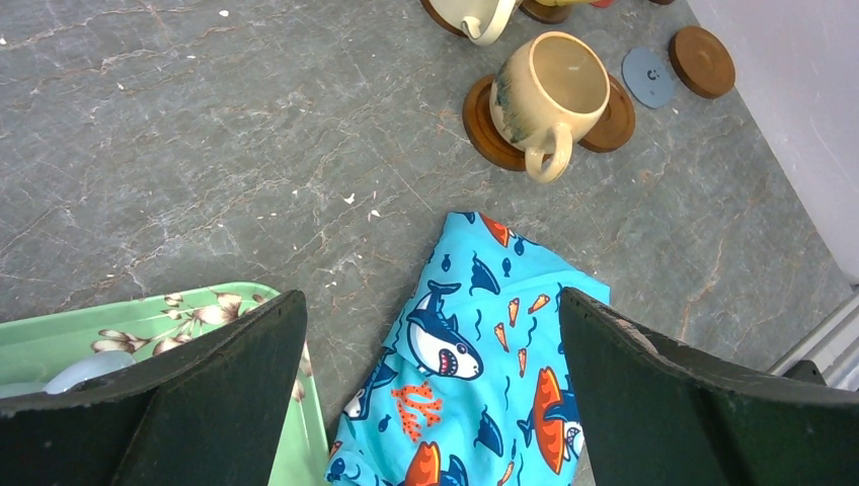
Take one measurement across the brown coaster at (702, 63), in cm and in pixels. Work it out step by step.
Actual span ≈ 10.7 cm
Edges: (679, 31), (725, 92)
Span in pixels = √((725 - 679)² + (92 - 31)²) = 76 px
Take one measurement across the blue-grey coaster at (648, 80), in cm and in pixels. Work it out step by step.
Actual span ≈ 8.2 cm
Edges: (631, 51), (664, 105)
Span in pixels = √((664 - 631)² + (105 - 51)²) = 63 px
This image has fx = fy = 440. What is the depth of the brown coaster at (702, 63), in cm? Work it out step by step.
Distance from the camera = focal length × actual span / span in pixels = 440 × 10.7 / 76 = 61.9 cm
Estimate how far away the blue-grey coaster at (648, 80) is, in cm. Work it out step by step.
Distance from the camera = focal length × actual span / span in pixels = 440 × 8.2 / 63 = 57.3 cm
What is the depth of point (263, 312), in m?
0.117
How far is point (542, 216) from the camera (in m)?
0.449
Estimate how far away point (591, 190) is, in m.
0.481
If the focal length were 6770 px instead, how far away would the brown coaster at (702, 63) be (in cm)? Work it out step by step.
Distance from the camera = focal length × actual span / span in pixels = 6770 × 10.7 / 76 = 953.1 cm
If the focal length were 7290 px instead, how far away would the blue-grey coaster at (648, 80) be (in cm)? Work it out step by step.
Distance from the camera = focal length × actual span / span in pixels = 7290 × 8.2 / 63 = 948.9 cm
